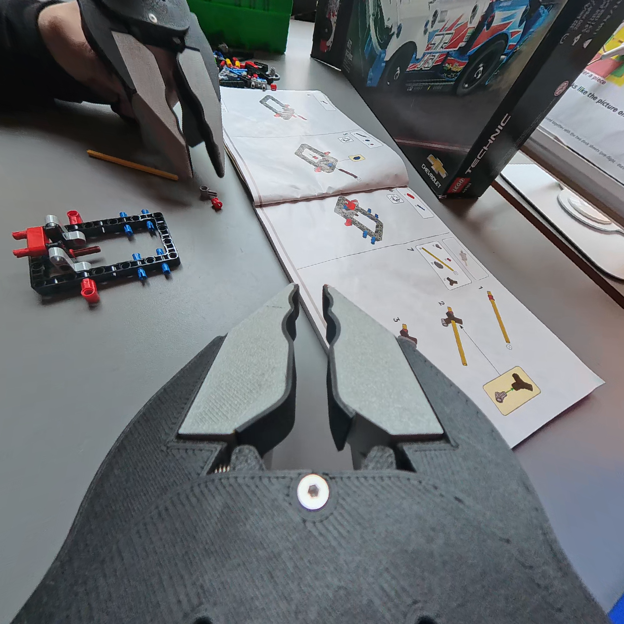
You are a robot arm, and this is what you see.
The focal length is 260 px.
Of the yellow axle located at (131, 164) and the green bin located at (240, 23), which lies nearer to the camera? the yellow axle
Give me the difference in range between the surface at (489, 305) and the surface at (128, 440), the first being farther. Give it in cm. 17.5 centimeters
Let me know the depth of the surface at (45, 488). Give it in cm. 12.6 centimeters
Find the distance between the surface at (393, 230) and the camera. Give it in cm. 26.8 centimeters
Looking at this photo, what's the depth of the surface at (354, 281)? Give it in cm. 22.4 centimeters
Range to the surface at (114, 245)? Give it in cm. 20.6 centimeters
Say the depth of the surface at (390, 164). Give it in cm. 30.9 centimeters
